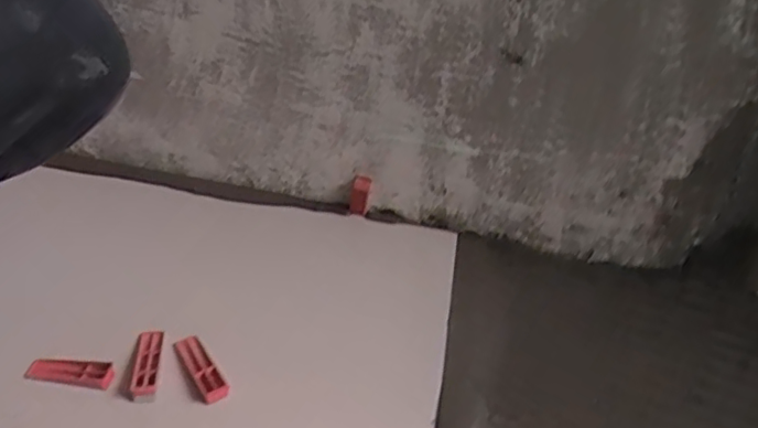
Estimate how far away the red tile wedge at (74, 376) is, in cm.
52.9
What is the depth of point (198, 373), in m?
0.539
